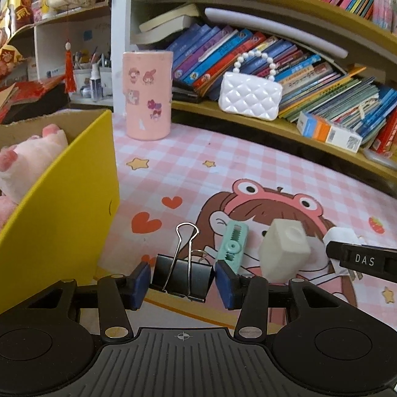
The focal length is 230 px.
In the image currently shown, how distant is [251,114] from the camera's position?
43.4cm

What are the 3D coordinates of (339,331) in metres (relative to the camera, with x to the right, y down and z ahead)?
(0.045, 0.040, 0.052)

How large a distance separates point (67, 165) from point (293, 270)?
0.655 ft

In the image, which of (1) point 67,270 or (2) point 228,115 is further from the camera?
(2) point 228,115

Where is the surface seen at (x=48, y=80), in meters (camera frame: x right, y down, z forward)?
(-0.451, -0.373, 0.519)

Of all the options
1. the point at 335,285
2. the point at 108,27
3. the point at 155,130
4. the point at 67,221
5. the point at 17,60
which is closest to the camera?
the point at 67,221

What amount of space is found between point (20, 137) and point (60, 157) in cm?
14.6

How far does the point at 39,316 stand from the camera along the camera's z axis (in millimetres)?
55

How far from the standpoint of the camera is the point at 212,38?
0.417 metres

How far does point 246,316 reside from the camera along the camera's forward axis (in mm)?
67

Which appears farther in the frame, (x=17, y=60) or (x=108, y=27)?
(x=108, y=27)

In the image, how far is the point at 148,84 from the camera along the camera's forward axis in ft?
1.088

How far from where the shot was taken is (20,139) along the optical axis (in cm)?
19.7

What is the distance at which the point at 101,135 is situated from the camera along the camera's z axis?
0.578 ft

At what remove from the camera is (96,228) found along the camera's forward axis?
189 millimetres

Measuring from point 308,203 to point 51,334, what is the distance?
33.7 cm

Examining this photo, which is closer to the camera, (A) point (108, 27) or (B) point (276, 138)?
(B) point (276, 138)

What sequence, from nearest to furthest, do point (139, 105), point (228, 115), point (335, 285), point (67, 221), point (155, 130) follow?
point (67, 221)
point (335, 285)
point (139, 105)
point (155, 130)
point (228, 115)

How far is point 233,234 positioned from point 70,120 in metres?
0.203

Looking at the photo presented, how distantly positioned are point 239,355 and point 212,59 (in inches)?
20.94

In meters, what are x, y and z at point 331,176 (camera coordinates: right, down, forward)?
(0.262, -0.047, 0.392)

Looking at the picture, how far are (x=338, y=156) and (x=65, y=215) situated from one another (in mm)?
486

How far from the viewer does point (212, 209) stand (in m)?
0.276
